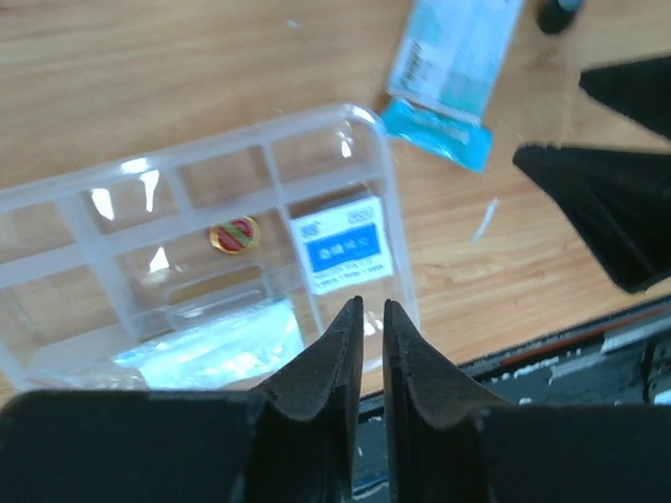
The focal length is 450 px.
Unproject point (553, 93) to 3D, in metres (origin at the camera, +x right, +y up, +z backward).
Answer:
(0.130, 0.095, -0.261)

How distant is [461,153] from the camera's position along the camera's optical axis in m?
0.258

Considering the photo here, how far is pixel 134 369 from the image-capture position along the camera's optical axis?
0.253 meters

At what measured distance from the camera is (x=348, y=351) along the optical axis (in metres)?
0.098

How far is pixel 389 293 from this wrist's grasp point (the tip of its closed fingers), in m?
0.143

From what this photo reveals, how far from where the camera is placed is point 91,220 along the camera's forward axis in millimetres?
226

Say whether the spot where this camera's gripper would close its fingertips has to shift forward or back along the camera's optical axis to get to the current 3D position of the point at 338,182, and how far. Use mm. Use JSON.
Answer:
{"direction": "forward", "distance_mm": 95}

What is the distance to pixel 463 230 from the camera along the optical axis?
0.932 ft

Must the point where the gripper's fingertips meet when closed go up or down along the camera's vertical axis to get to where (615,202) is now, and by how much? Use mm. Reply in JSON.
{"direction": "up", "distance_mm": 39}

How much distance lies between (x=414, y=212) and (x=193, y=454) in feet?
0.813

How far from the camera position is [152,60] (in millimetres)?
208

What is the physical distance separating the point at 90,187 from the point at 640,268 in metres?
0.242

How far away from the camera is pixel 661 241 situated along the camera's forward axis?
6.51 inches

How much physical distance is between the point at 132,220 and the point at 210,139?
6.1cm

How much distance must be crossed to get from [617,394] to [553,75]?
0.303 meters

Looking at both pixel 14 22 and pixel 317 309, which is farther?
pixel 317 309

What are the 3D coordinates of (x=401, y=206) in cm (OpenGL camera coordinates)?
(3.9, 2.6, -26.6)

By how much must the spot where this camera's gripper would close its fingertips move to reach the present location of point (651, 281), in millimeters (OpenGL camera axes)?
(112, 7, -18)

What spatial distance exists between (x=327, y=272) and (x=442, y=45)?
136 mm

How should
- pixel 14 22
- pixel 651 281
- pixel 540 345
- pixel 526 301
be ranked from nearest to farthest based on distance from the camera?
pixel 651 281 → pixel 14 22 → pixel 526 301 → pixel 540 345

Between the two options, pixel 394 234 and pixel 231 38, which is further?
pixel 394 234

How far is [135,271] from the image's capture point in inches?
9.57

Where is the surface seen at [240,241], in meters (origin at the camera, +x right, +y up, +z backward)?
(-0.049, 0.005, -0.244)

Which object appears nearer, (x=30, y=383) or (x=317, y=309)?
(x=30, y=383)

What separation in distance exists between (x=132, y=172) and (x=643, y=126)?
243 mm

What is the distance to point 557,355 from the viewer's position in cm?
35.7

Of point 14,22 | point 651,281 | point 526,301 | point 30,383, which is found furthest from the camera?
point 526,301
